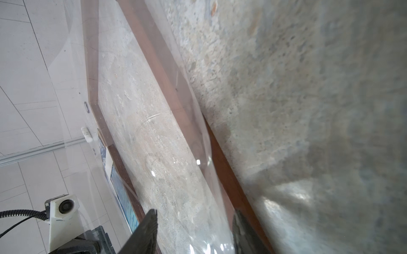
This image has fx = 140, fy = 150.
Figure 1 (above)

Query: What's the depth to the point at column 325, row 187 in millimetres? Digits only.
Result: 69
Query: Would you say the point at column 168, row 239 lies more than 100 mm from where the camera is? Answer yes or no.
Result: Yes.
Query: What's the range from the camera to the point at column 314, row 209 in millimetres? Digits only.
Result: 75
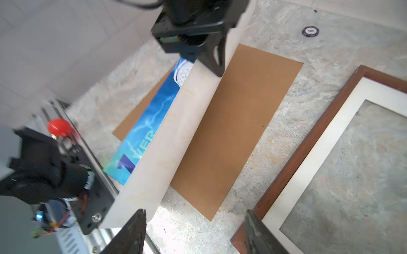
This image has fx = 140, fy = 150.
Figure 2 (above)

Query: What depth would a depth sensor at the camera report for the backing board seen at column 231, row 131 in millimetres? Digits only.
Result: 312
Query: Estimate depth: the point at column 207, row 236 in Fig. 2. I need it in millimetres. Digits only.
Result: 244
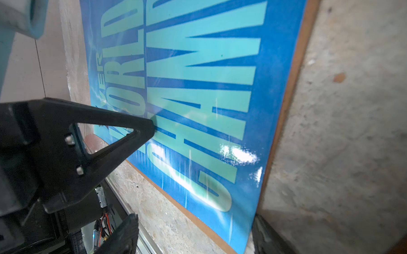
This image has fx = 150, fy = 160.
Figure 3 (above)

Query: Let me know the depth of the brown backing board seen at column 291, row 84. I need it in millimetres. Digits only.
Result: 73
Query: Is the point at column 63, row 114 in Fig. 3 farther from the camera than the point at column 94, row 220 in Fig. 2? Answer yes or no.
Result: No.
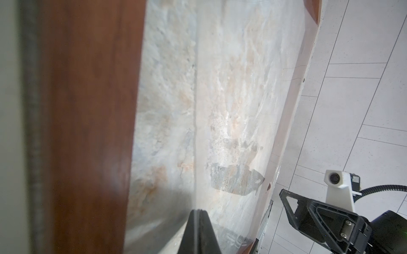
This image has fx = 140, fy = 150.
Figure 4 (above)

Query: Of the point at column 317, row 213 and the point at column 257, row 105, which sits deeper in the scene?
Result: point at column 317, row 213
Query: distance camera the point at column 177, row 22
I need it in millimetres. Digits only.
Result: 55
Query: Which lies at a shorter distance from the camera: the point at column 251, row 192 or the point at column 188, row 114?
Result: point at column 188, row 114
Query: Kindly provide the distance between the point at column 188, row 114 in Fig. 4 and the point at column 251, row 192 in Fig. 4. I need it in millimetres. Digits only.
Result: 207
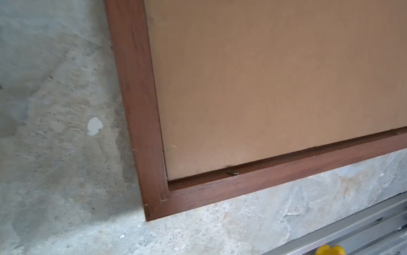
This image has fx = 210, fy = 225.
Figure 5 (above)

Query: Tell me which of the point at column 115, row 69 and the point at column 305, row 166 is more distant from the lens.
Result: point at column 305, row 166
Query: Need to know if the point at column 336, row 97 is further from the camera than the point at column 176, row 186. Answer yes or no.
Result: Yes.
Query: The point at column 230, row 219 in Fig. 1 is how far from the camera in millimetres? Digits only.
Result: 114
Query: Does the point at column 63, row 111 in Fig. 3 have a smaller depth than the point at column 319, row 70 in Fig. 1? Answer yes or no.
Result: No.
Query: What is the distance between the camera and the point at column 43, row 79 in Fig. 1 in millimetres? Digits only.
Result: 495
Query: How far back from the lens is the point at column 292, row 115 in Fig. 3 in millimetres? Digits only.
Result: 75
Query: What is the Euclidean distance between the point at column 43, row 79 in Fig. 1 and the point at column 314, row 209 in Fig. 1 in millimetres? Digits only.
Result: 760
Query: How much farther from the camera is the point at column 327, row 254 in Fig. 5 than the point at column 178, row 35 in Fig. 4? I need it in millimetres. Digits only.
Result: 136
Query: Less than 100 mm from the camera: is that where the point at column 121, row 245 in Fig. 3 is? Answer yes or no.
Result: Yes.
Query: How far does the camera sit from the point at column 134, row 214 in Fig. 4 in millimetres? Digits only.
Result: 60
